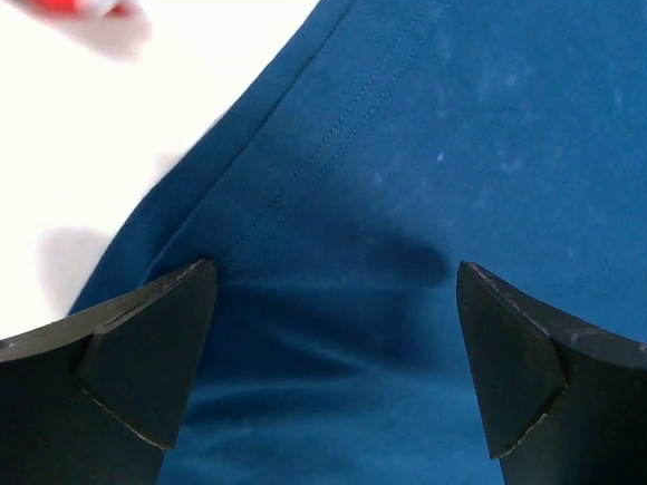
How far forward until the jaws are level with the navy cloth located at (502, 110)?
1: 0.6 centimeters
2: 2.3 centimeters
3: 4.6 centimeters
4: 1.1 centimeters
3: 4.6 centimeters
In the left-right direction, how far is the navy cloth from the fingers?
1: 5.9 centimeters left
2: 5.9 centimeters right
2: 5.9 centimeters right
